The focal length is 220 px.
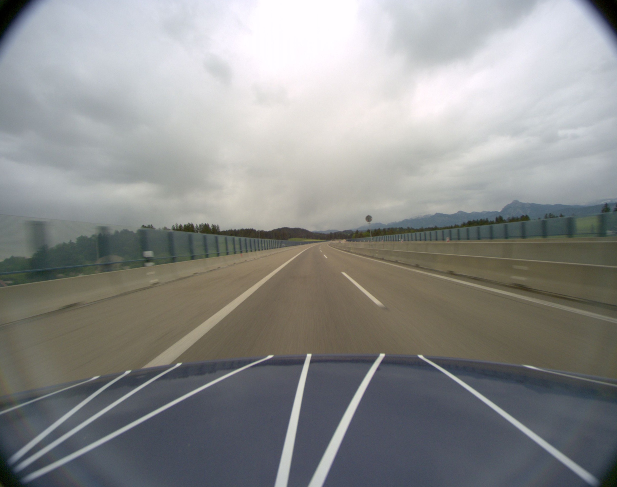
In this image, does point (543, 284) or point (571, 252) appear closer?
point (543, 284)

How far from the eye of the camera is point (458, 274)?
8866mm

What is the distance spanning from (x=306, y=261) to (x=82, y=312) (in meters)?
14.8

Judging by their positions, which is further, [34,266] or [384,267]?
[384,267]

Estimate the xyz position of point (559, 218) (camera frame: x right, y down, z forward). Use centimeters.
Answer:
(2208, -242, 1918)

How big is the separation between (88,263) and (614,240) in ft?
97.1

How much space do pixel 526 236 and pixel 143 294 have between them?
1261 inches

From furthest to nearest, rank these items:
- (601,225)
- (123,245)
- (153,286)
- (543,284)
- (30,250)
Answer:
1. (601,225)
2. (123,245)
3. (153,286)
4. (30,250)
5. (543,284)

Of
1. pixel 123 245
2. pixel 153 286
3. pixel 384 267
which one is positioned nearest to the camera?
pixel 153 286

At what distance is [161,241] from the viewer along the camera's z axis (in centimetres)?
1167

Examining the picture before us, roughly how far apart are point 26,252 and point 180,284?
455cm

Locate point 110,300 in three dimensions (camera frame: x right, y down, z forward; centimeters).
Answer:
(-621, 170, 674)

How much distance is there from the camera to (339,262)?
18.5 metres

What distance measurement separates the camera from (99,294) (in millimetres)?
6568

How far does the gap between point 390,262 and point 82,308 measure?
16.1 m

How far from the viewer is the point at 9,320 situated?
15.0 ft

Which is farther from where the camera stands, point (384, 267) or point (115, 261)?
point (384, 267)

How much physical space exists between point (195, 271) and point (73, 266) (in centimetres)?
498

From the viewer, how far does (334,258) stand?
72.2 ft

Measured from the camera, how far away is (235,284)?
9151mm

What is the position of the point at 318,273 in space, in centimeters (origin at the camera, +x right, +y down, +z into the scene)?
(49, 148, 1162)

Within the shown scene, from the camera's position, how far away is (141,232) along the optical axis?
10.3 meters

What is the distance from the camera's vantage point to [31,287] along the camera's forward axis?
20.0 ft
